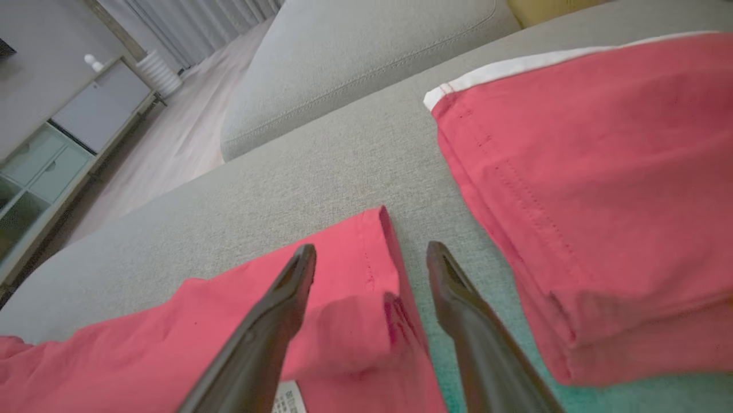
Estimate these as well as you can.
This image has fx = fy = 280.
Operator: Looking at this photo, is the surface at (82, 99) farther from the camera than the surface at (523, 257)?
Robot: yes
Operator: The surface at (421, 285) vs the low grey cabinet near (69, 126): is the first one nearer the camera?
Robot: yes
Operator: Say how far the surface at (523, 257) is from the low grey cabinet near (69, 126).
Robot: 2.681 metres
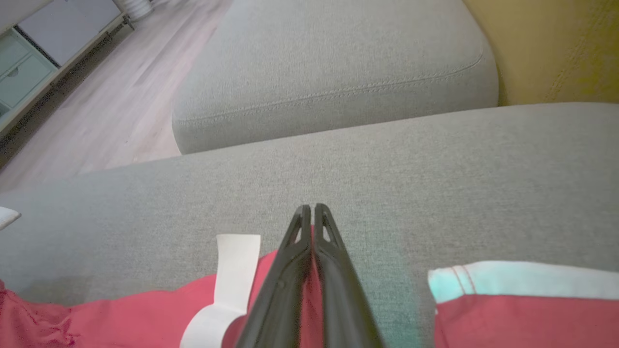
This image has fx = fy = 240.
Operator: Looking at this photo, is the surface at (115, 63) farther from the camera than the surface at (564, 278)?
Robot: yes
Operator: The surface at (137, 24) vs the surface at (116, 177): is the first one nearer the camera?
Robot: no
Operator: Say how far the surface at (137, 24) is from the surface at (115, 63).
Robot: 0.885 metres
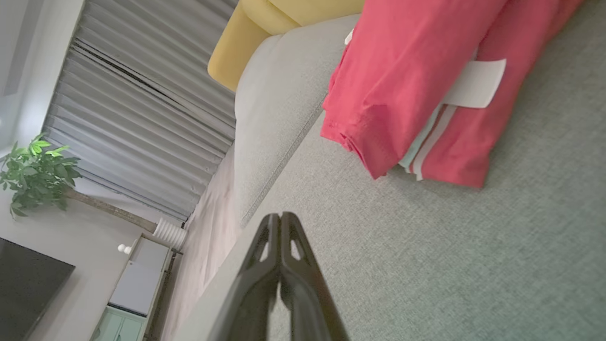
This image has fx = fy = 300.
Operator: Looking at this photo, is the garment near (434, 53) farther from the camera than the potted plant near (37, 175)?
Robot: no
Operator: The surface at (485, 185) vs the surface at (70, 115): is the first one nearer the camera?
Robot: yes
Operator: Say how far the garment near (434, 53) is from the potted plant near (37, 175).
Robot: 3.607 metres
